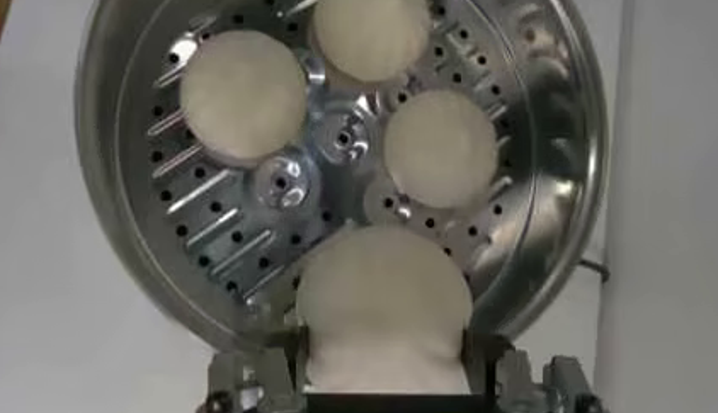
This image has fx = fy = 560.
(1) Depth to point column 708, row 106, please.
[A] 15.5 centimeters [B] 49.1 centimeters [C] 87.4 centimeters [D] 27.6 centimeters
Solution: B
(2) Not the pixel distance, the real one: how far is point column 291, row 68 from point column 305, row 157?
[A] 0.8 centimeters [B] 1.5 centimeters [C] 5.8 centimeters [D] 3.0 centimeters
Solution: C
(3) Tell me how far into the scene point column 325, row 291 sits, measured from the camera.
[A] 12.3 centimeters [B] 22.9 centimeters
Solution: B
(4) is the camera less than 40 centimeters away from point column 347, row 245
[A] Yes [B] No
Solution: A
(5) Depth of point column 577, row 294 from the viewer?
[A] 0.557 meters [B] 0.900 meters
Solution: A
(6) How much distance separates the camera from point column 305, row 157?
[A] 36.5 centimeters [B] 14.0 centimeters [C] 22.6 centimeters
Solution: A
